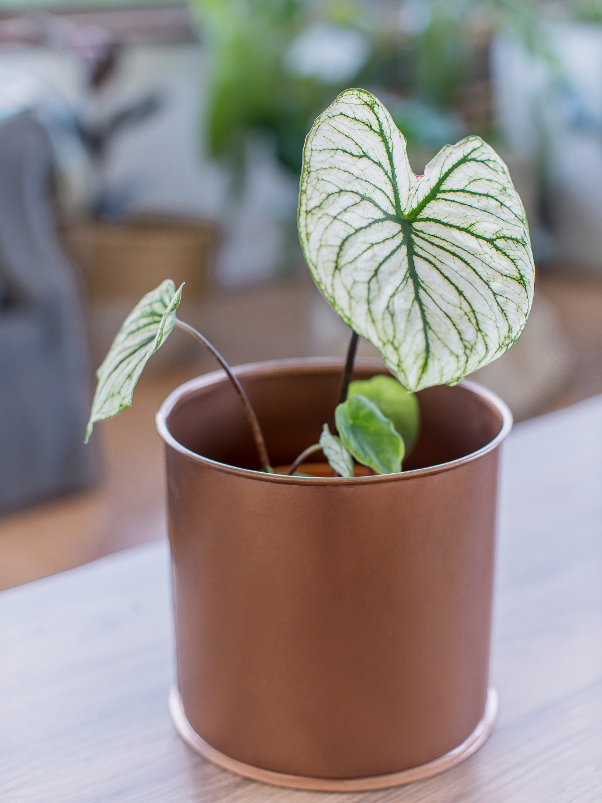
Tell me the distance from the viewpoint to the pot base. Answer in centimetres.
=> 57.3 cm.
Given the spot at (18,598) and the caladium plant at (382,279), return the one closer to the camera.
=> The caladium plant at (382,279).
Compute the depth of the spot at (469,635) in camera coordinates. Answer in centimetres.
=> 57.0 cm.
Depth-wise, which is further back, the spot at (576,519) or the spot at (395,632)?
=> The spot at (576,519).
Not the pixel distance, the real one: how far is the spot at (576,519) from the caladium plant at (382,279)? Answer in centimetres.
=> 35.8 cm.
